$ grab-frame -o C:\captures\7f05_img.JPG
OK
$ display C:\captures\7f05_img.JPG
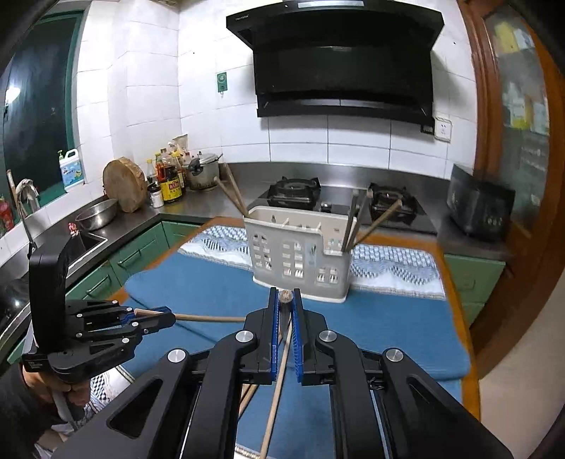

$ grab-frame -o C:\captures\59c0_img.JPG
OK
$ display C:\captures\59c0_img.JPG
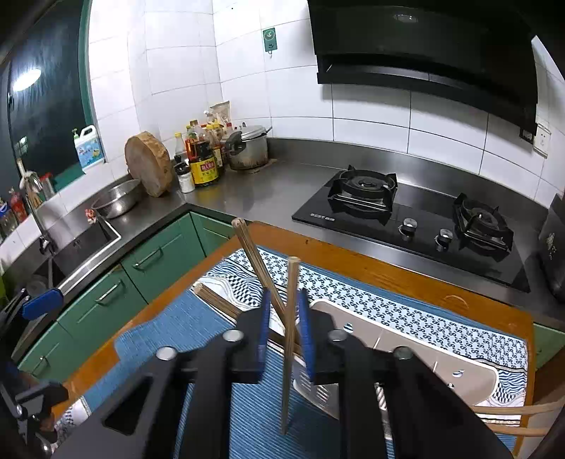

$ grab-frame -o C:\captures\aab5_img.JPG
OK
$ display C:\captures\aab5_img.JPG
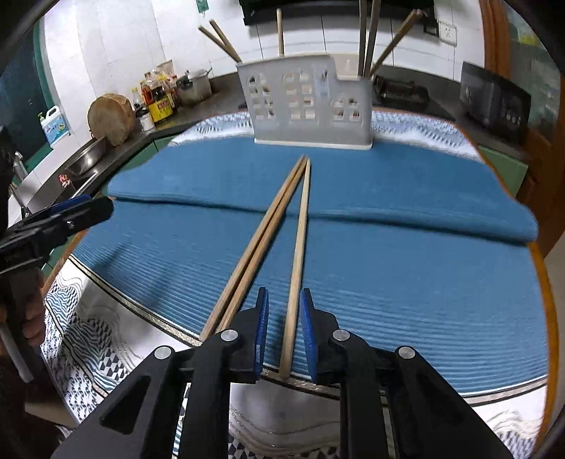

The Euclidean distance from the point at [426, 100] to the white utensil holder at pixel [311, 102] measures 0.660 meters.
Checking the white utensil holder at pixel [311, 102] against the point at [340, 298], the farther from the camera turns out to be the white utensil holder at pixel [311, 102].
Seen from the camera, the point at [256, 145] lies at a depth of 0.333 meters.
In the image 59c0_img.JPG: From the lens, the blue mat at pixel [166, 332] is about 0.312 meters away.
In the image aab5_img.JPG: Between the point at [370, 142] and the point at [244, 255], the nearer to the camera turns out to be the point at [244, 255].
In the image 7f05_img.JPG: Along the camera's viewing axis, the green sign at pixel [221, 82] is 1.016 meters out.
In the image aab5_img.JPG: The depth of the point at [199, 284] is 0.179 meters.
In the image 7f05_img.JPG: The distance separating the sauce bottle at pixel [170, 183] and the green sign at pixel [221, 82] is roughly 0.684 meters.
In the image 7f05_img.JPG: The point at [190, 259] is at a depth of 0.523 meters.
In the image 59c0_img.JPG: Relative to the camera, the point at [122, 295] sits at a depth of 0.616 meters.
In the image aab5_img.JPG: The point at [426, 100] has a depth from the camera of 0.540 meters.
